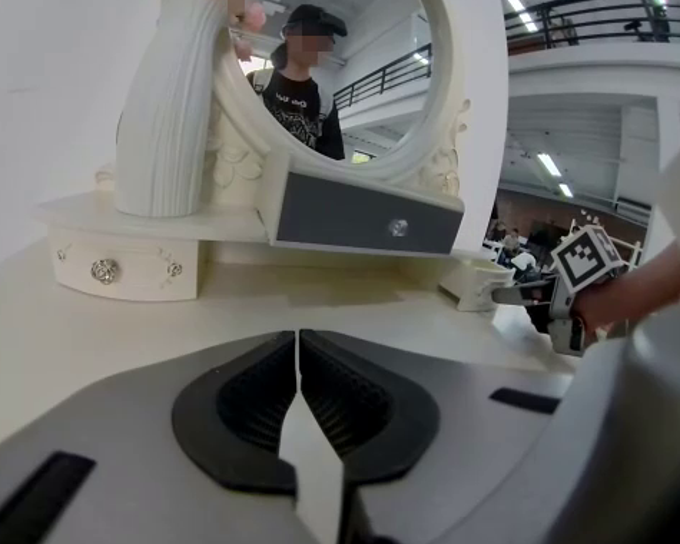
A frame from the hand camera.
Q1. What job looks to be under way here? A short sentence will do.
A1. Someone seems to be using hand-held grippers to open or close a small drawer on a vanity table.

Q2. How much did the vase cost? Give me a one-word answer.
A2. Unknown

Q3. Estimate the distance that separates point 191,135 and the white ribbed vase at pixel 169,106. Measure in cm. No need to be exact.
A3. The distance from point 191,135 to the white ribbed vase at pixel 169,106 is 3 cm.

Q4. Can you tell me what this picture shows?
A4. A gripper faces a cream vanity table with an oval mirror, small drawers and a ribbed white vase, while a hand at the right holds another device with a black-and-white marker on it.

